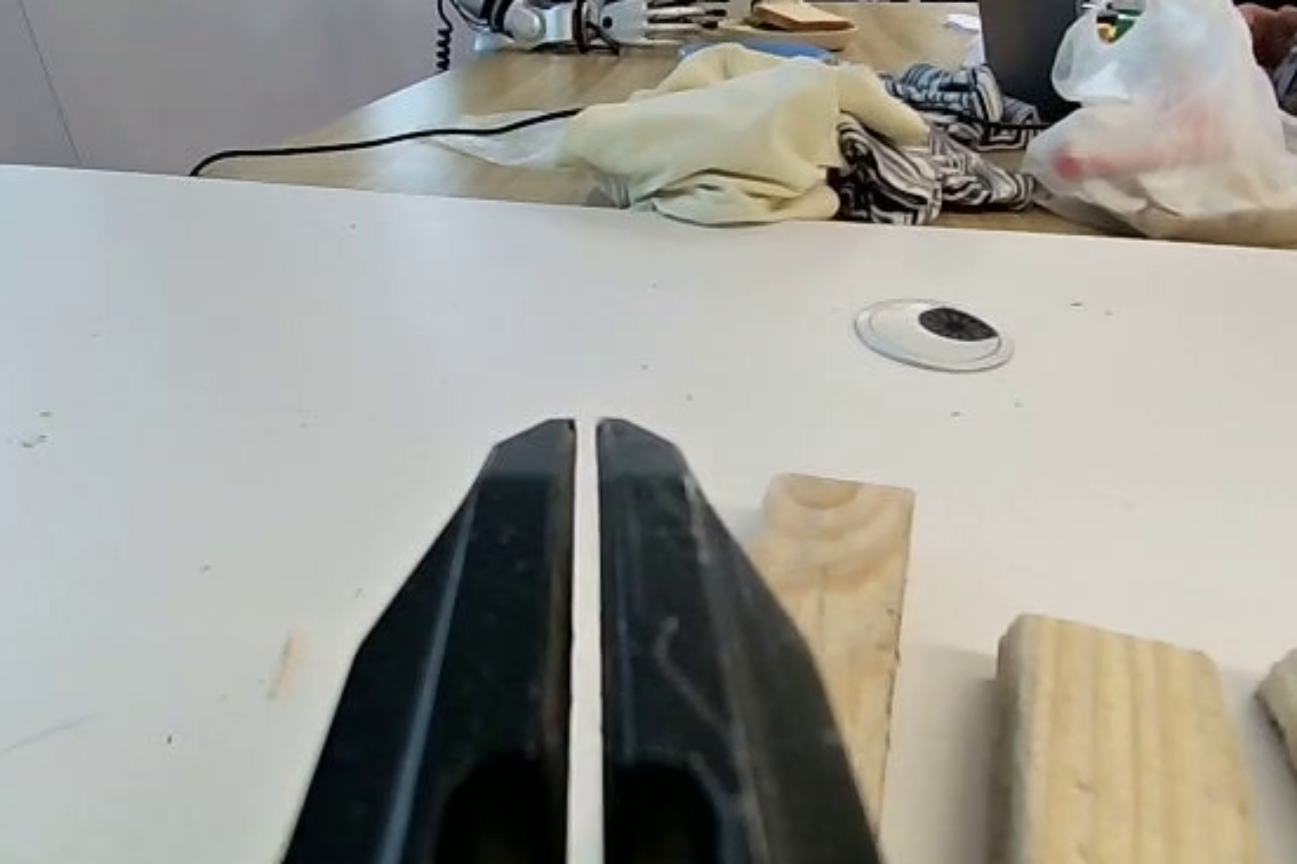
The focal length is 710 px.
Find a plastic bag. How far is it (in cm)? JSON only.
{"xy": [1173, 149], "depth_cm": 40.1}
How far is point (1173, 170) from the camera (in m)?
0.401
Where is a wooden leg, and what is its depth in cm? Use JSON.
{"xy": [1121, 785], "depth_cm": 12.2}
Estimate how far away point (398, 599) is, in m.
0.064
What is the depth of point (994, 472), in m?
0.217
